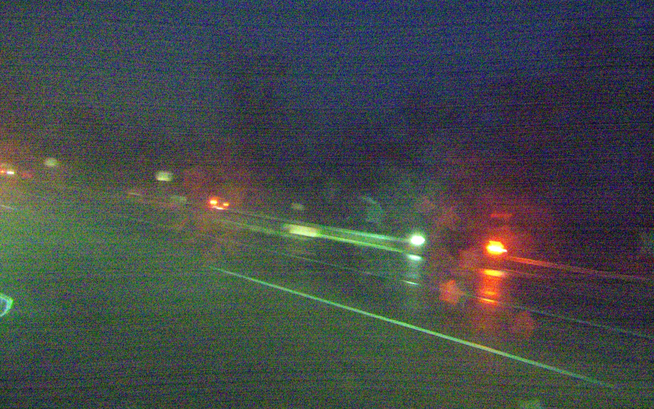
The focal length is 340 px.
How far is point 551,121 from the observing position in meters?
1.33

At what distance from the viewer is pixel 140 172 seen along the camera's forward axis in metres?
26.3

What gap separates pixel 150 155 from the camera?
86.9ft

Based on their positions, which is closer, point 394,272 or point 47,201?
point 394,272

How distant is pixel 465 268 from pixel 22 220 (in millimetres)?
15735

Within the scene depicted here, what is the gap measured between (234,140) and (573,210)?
2149 inches

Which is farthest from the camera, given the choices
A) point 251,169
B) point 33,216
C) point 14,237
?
point 251,169

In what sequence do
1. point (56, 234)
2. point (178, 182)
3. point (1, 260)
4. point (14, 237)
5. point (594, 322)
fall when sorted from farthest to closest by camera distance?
point (178, 182) > point (56, 234) > point (14, 237) > point (594, 322) > point (1, 260)

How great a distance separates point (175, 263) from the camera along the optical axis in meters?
7.39

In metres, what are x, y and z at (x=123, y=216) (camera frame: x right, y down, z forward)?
(-9.97, 0.11, 16.35)

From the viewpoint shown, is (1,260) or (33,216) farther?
(33,216)

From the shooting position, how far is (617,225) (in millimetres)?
28151

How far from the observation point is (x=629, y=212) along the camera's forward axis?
93.3 feet

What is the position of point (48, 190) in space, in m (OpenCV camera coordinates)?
(-24.75, -1.99, 29.67)

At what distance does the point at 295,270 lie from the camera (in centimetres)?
867

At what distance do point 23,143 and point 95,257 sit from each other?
100ft

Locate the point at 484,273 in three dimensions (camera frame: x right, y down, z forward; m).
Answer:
(6.04, 2.24, 13.01)

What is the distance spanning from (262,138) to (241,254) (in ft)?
155

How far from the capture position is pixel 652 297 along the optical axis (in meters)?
18.6

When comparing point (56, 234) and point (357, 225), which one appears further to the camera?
point (357, 225)

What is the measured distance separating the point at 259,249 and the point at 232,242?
1322 millimetres

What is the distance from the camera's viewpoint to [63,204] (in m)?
29.2

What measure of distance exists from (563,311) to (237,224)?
14.9 meters
